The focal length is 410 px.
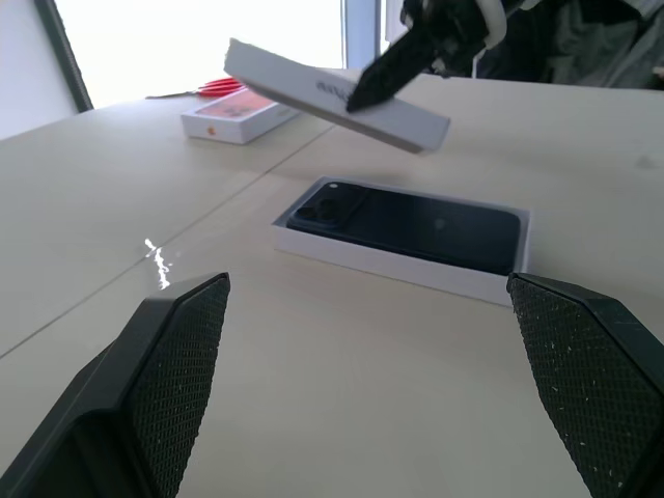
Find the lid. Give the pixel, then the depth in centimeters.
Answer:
[337, 95], 32.4 centimeters

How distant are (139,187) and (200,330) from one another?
1.215 feet

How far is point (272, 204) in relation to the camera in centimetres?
36.3

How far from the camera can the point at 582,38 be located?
3.005 feet

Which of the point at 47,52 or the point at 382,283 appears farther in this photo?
the point at 47,52

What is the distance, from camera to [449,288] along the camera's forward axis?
0.257 meters

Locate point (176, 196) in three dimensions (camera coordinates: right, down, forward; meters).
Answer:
(-0.144, -0.052, 0.385)

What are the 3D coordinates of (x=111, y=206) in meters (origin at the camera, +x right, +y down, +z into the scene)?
(-0.200, -0.042, 0.374)

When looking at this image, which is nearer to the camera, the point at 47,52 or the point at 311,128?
the point at 311,128

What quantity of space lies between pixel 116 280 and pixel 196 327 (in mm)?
240

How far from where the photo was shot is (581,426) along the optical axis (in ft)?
0.239

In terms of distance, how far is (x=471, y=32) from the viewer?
10.29 inches

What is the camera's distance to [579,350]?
0.243 feet

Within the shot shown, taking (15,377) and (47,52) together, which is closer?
(15,377)

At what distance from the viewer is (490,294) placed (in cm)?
24.7

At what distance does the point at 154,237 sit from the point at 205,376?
0.274 m

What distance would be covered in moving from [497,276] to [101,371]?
0.221 m

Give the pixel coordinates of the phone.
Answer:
(404,223)

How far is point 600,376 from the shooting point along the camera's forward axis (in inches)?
2.69
